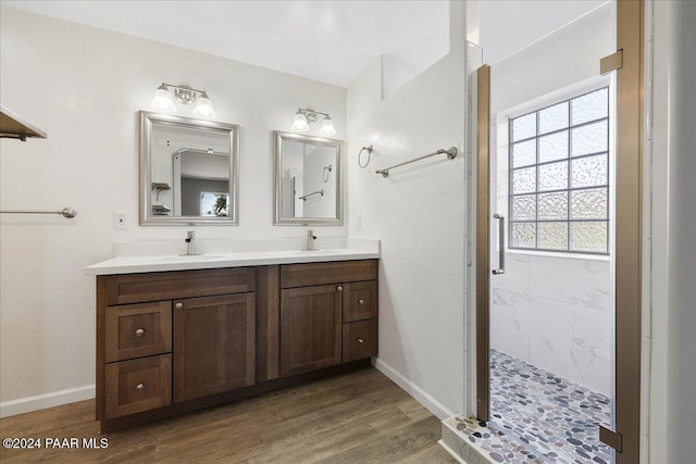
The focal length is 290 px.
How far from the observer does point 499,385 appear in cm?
200

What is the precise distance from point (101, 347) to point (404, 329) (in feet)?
5.70

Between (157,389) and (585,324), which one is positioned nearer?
(157,389)

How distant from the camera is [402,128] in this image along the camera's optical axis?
202 centimetres

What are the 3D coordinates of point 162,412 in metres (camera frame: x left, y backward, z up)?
(1.07, -1.69, -1.05)

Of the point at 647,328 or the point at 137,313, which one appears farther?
the point at 137,313

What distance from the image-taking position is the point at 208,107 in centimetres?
214

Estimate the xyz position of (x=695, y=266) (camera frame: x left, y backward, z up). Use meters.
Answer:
(-0.79, -0.67, -0.08)

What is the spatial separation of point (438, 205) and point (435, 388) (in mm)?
1093

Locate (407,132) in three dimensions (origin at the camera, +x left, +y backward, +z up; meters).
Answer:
(-0.40, -1.98, 0.68)

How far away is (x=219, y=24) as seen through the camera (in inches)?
75.5

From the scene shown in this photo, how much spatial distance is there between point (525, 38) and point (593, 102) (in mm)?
636

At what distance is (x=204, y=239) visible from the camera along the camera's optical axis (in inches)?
87.4

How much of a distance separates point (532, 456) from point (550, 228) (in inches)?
63.2

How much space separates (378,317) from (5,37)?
118 inches

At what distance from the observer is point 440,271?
5.57 feet

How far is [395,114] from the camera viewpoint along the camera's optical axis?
2104 mm

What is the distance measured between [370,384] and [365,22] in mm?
2459

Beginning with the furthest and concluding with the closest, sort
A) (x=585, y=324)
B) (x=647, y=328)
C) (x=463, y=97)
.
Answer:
(x=585, y=324) > (x=463, y=97) > (x=647, y=328)

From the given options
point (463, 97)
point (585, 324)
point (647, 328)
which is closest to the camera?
point (647, 328)

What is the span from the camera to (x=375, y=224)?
2354mm

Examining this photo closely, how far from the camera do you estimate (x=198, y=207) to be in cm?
222
